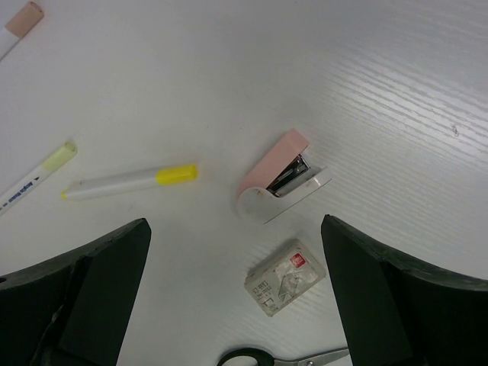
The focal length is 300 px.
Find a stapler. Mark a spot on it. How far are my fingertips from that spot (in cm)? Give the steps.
Where the fingertips would meet: pixel (234, 224), depth ≈ 14.9 cm
Stapler: pixel (282, 179), depth ≈ 20.3 cm
Ahead = object depth − fingertip depth = 20.3 − 14.9 = 5.4 cm
Right of the fingertips ≈ 3.0 cm
Down from the fingertips ≈ -2.3 cm
Distance = √(ahead² + right² + down²) = √(5.4² + 3.0² + (-2.3)²) = 6.6 cm
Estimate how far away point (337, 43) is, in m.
0.20
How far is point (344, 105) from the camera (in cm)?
20.9
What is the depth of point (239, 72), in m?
0.22
